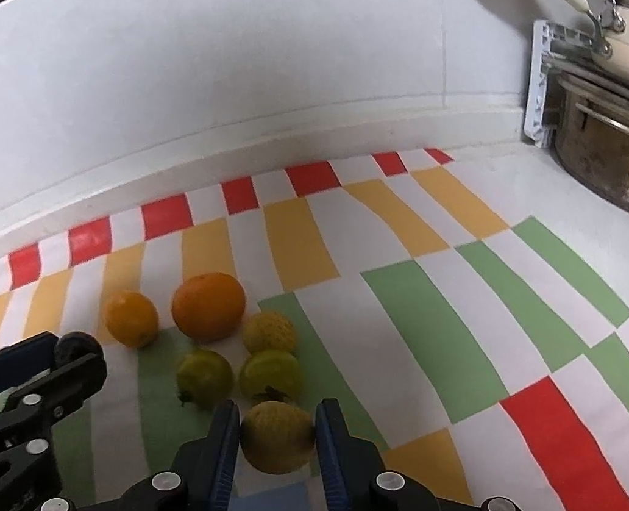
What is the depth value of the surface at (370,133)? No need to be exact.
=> 36 cm
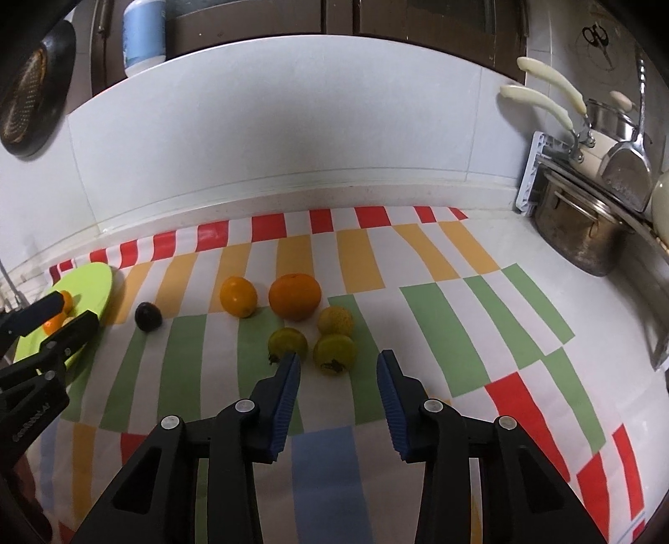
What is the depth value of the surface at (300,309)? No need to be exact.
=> 19 cm
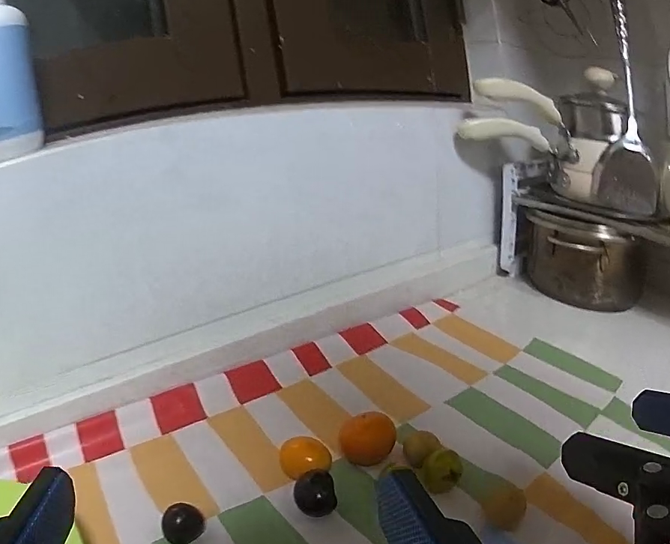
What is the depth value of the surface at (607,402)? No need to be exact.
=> 37 cm
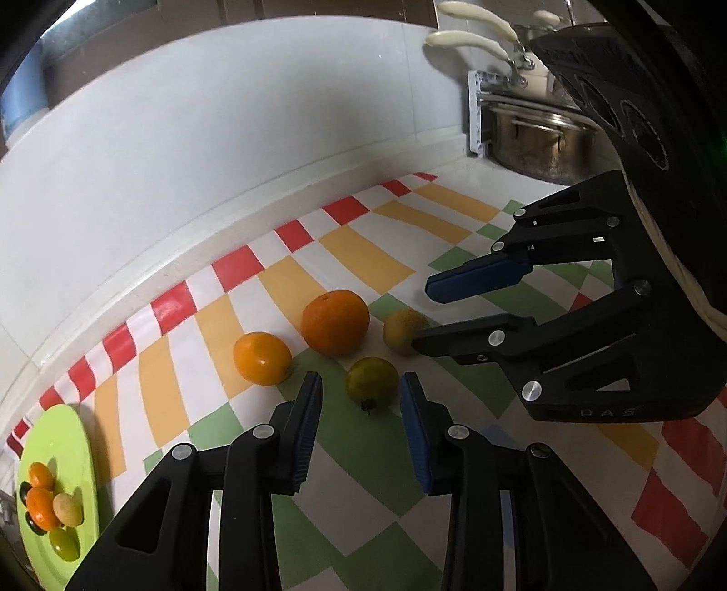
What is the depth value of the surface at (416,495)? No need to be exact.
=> 11 cm
